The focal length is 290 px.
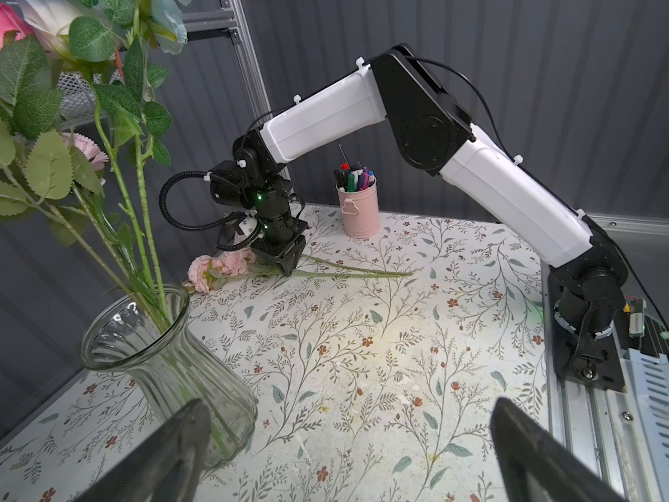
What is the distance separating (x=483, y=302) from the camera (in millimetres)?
486

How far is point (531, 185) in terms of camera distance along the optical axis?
1.034 feet

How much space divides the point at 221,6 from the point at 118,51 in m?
0.539

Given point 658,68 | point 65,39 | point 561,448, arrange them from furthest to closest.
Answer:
point 658,68
point 65,39
point 561,448

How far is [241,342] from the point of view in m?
0.521

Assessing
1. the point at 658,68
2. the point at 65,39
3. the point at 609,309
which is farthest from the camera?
the point at 658,68

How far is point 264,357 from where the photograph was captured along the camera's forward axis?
0.486 meters

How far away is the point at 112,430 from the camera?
1.442 feet

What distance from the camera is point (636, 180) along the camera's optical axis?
0.538m

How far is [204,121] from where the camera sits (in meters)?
0.701

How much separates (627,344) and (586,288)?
139 millimetres

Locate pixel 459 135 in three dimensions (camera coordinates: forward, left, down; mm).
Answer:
(302, -134, -116)

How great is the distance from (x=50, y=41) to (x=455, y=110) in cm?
40.0

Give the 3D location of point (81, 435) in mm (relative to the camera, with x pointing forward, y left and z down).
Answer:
(445, 374, 254)

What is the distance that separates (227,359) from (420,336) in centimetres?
32.4

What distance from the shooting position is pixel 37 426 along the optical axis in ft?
1.541

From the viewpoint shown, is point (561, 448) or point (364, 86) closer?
point (561, 448)

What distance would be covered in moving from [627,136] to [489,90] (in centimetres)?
26.1

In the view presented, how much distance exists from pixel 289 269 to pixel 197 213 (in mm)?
302

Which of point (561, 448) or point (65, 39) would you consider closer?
point (561, 448)

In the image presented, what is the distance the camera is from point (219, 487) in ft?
1.167

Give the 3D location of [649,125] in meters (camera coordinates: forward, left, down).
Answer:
(0.489, -0.565, -0.210)
